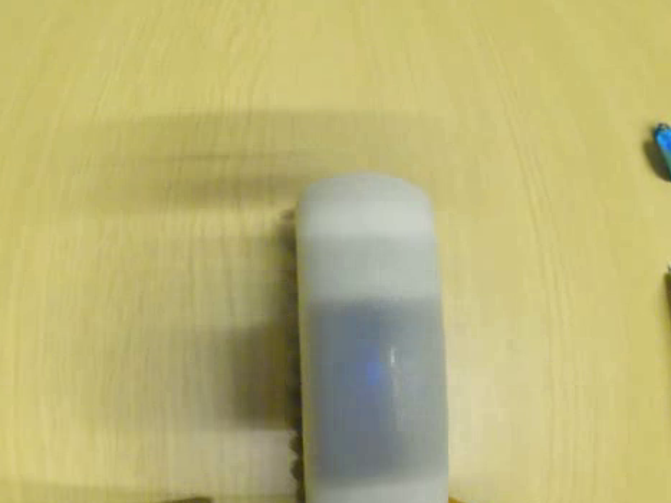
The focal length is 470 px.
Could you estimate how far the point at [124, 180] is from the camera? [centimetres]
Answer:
17.2 cm
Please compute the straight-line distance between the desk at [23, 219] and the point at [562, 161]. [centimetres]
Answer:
24.7 cm
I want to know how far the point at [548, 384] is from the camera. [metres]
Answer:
0.166 m
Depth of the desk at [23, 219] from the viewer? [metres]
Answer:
0.161 m
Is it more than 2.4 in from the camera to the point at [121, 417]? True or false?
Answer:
true
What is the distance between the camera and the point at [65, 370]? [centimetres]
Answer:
14.4 cm
